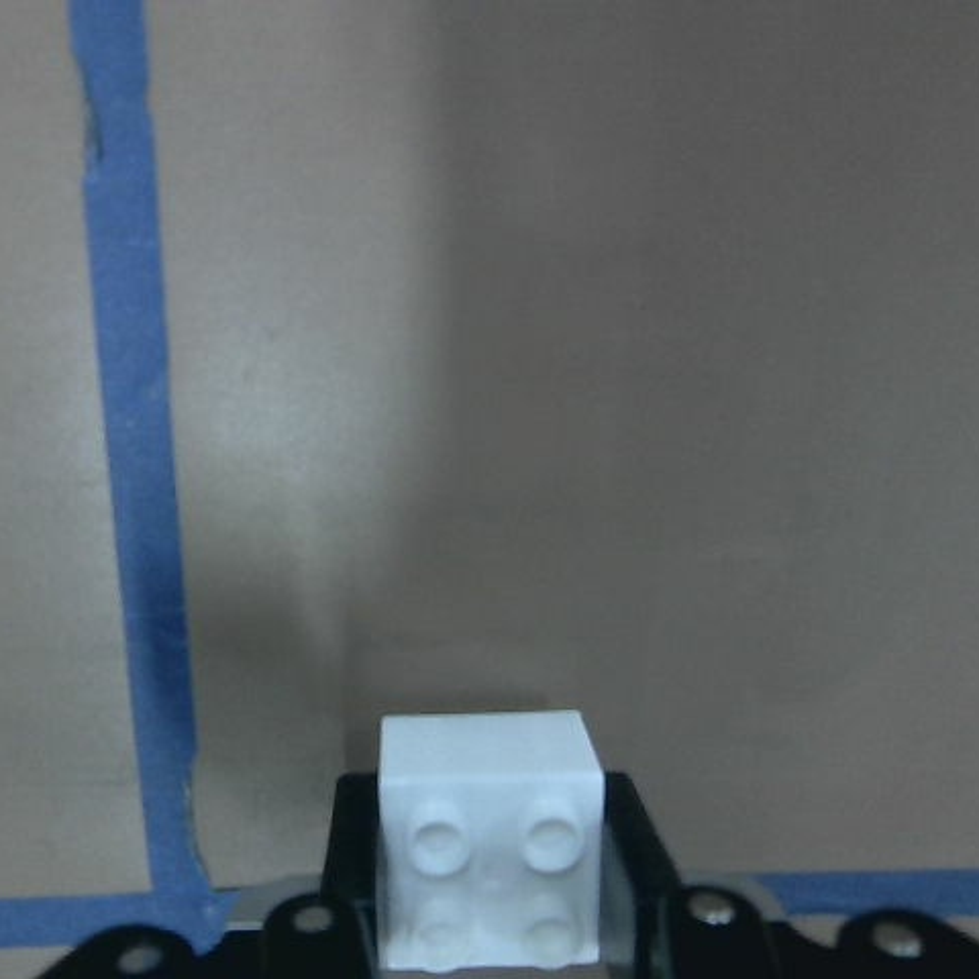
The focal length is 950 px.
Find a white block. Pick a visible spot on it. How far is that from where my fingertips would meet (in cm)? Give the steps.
Where the fingertips would meet: pixel (482, 832), depth ≈ 16.0 cm
White block: pixel (492, 796), depth ≈ 13.3 cm
Forward = object depth − fingertip depth = 13.3 − 16.0 = -2.7 cm
Right of the fingertips ≈ -0.1 cm
Down from the fingertips ≈ -1.5 cm
Straight-line distance = √(forward² + right² + down²) = √((-2.7)² + (-0.1)² + (-1.5)²) = 3.1 cm
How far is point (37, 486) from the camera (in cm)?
14.5
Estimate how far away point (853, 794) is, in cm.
16.1
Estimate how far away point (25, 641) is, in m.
0.15
